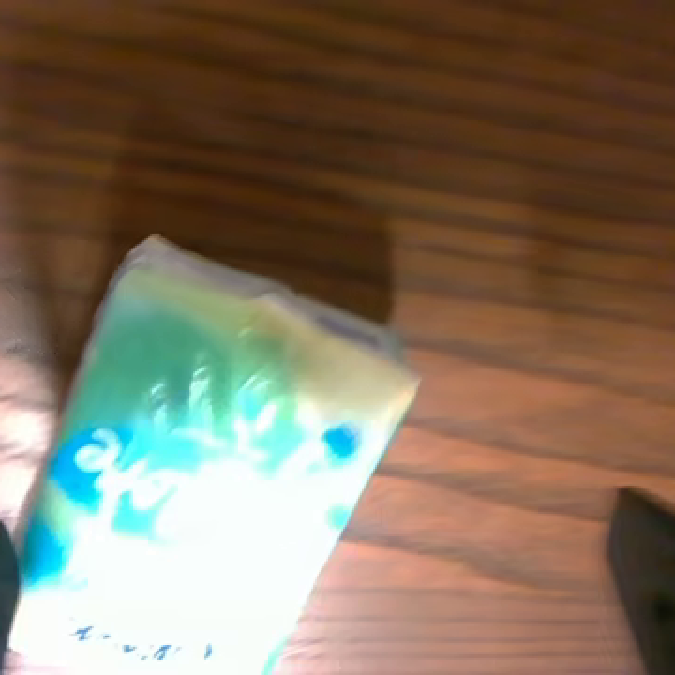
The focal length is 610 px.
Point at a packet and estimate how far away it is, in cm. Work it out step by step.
Pixel: (242, 396)
Opposite edges: (58, 435), (334, 541)
Span in pixels = √((334 − 58)² + (541 − 435)²) = 296 px
True span ≈ 4.8 cm
Distance = focal length × true span ÷ span in pixels = 610 × 4.8 ÷ 296 = 9.9 cm
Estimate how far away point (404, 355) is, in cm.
12.5
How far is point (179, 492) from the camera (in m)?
0.094
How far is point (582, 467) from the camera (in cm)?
13.8
